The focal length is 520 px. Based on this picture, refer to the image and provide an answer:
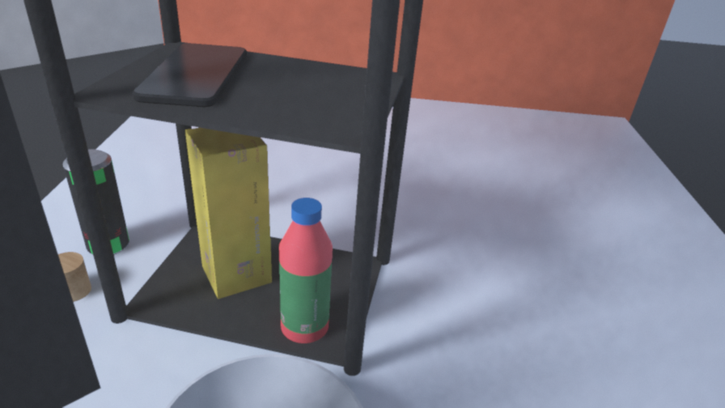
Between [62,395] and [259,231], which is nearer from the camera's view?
[62,395]

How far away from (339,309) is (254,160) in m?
0.207

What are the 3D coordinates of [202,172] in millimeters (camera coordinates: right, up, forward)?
(-164, 32, 538)

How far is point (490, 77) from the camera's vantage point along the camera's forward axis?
3.866 ft

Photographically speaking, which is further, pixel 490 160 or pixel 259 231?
pixel 490 160

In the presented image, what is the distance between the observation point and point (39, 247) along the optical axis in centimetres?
29.7

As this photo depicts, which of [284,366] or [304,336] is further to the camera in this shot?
[304,336]

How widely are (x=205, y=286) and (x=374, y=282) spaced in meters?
0.211

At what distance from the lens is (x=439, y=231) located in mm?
786

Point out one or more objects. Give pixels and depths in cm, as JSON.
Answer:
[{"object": "phone", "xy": [192, 75], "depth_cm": 50.1}, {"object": "bottle", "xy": [305, 274], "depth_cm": 52.7}, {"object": "box", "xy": [231, 208], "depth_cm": 57.2}]

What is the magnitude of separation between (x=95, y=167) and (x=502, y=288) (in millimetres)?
528

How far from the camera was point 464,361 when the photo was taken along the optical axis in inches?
23.01

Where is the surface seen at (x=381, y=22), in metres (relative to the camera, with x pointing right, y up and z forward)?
(0.013, 0.123, 0.354)

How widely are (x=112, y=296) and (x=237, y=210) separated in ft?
0.538

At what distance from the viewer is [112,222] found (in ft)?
2.179

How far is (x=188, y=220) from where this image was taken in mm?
746

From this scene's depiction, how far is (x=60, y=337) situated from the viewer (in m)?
0.333

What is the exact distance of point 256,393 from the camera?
49.7 centimetres
